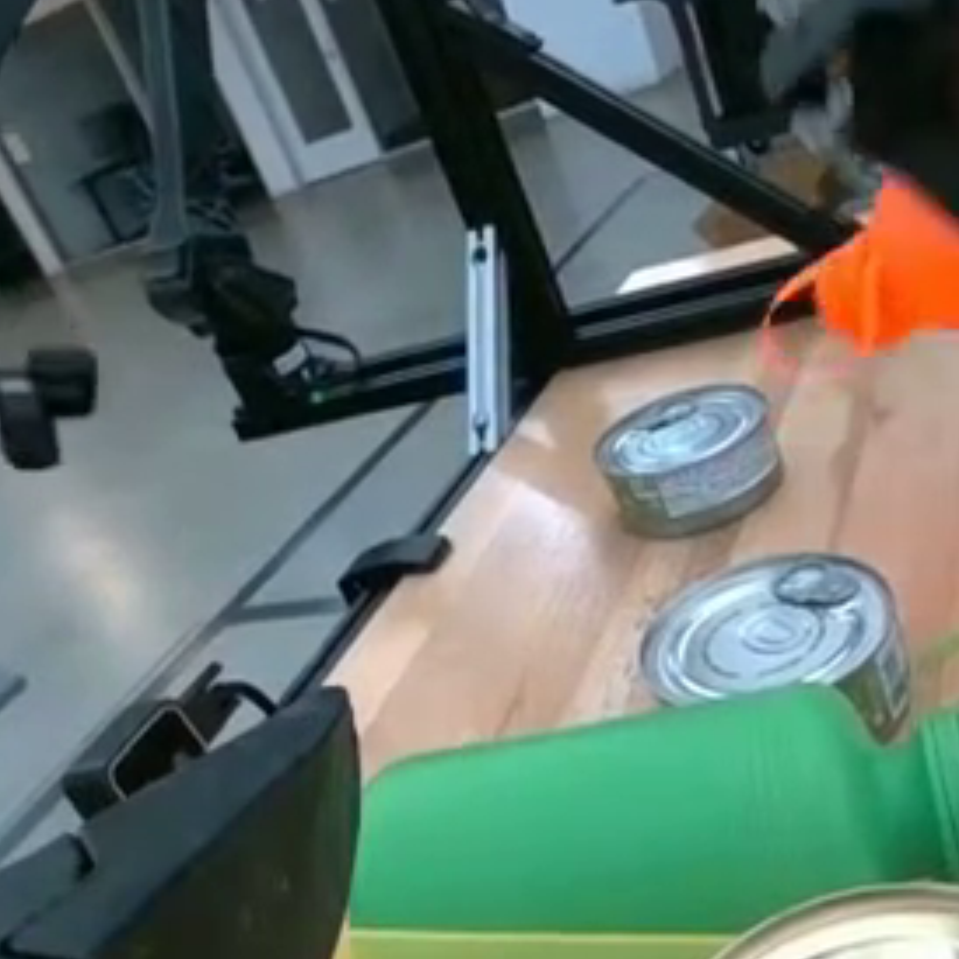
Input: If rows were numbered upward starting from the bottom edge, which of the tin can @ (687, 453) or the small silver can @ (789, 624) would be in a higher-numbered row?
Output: the tin can
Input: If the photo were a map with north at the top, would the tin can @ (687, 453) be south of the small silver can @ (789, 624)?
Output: no
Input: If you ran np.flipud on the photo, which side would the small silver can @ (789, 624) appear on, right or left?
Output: right
